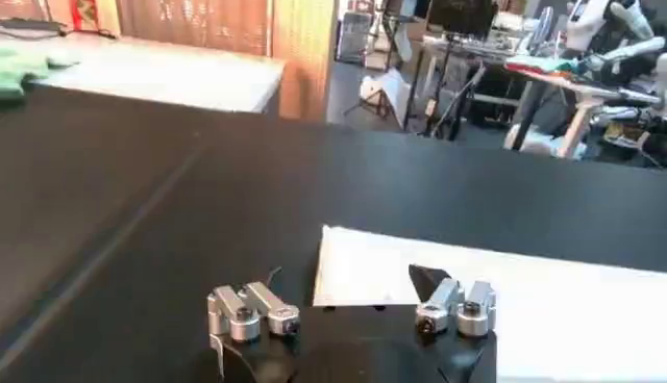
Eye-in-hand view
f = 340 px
the surface at (505, 331) distance from the surface at (642, 200) ... 395 millimetres
the surface at (526, 187) farther than the surface at (289, 187) by ... 71 millimetres
camera-to-surface at (642, 200) distance ... 459 millimetres
